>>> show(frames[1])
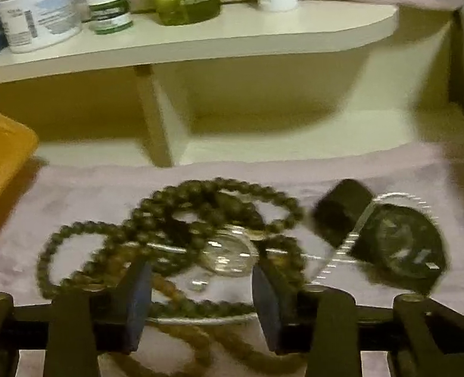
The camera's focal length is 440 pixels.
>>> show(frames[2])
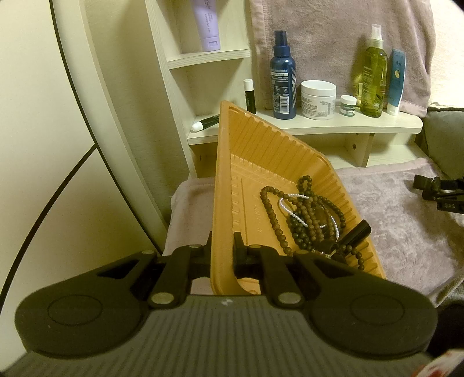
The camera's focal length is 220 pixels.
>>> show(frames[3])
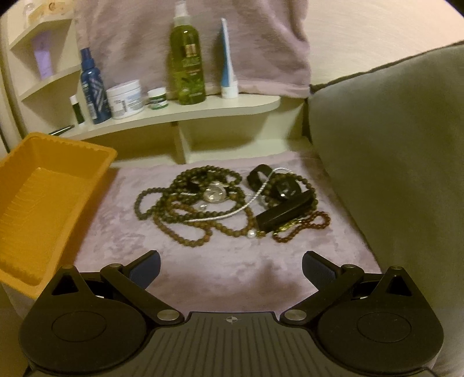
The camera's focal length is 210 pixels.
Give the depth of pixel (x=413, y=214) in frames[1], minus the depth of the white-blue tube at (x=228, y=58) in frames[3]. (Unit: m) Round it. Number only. -0.06
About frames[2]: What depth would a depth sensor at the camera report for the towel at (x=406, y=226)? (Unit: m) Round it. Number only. 0.25
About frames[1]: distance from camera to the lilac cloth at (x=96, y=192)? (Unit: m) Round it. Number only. 0.31
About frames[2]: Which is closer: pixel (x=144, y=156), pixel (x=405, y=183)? pixel (x=405, y=183)
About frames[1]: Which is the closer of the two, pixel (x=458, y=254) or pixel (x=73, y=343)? pixel (x=73, y=343)
